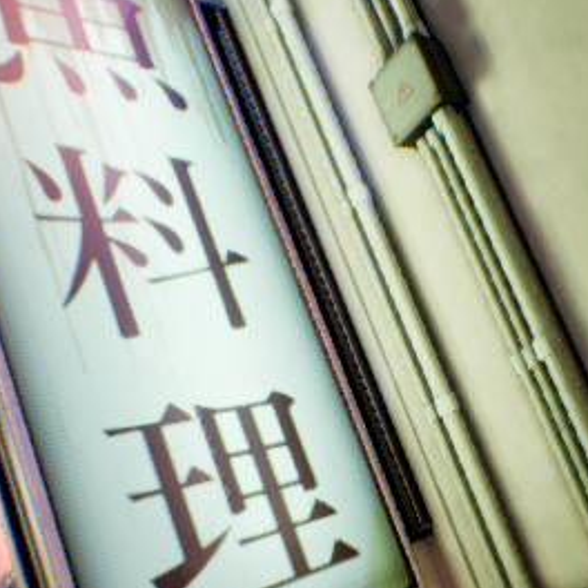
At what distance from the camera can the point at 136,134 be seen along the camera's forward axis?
10.6ft

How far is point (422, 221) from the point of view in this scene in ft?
10.2

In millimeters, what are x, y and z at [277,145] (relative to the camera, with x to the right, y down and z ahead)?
(-51, -718, 3841)

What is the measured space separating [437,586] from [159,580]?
1.43m

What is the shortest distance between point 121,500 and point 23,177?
4.04 feet

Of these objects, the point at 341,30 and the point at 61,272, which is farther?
the point at 341,30

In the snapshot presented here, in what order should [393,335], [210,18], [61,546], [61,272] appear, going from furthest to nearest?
[210,18] > [393,335] > [61,272] > [61,546]

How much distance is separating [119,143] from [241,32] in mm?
1277

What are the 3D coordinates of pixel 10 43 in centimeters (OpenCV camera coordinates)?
(-105, -92, 313)

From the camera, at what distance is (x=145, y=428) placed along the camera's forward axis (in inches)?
100

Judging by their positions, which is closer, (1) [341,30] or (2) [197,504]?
(2) [197,504]

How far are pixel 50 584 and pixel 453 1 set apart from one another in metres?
2.55

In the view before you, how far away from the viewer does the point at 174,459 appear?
8.31 ft

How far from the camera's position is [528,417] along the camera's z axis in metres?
2.68

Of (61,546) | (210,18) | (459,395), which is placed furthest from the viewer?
(210,18)

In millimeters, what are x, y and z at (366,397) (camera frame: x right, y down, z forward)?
(365, 516, 3432)

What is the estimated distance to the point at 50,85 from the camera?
312cm

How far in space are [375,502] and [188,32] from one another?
2.39m

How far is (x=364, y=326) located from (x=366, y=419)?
0.45 m

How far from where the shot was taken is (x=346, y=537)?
271 centimetres

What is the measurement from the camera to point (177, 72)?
140 inches

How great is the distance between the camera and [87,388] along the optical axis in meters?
2.52
